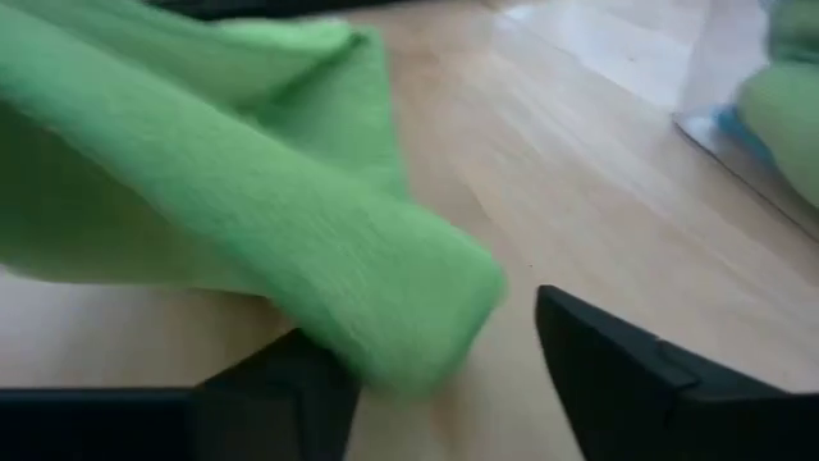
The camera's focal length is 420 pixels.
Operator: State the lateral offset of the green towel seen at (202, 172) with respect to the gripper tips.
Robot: Taken left-right from the claw, the green towel seen at (202, 172) is located 4.9 centimeters to the left.
